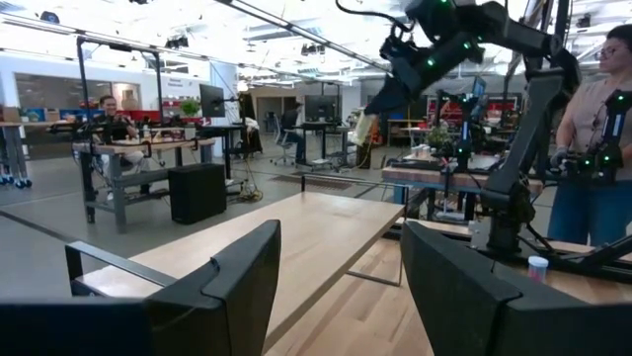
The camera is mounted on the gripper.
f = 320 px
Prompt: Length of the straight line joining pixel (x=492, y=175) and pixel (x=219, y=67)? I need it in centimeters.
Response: 464.4 centimeters

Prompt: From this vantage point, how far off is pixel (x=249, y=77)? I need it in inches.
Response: 188.0 inches

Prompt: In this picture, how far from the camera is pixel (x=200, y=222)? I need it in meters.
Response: 3.210 meters

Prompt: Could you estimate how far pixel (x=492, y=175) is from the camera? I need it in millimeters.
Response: 643 millimeters

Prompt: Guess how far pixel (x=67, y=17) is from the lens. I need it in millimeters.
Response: 4099 millimeters

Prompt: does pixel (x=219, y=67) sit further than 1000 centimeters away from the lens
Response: no

